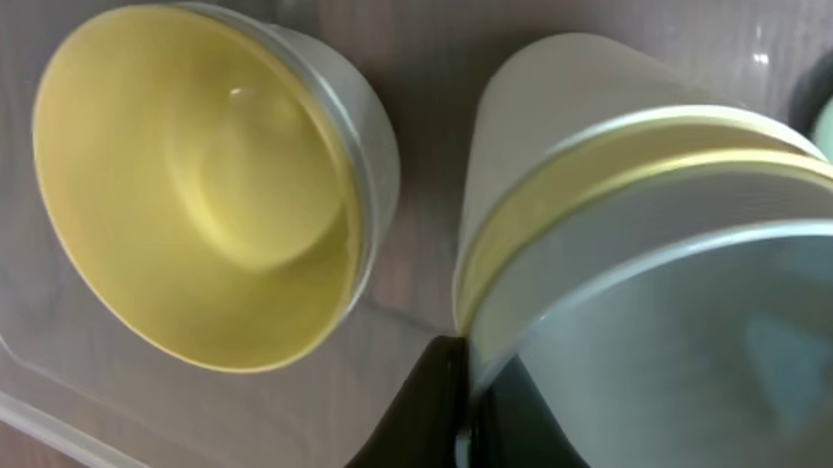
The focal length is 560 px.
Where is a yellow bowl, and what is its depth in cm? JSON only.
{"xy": [195, 176], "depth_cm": 22.5}
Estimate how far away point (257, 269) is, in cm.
22.7
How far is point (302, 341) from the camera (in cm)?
18.5
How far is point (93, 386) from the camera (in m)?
0.331
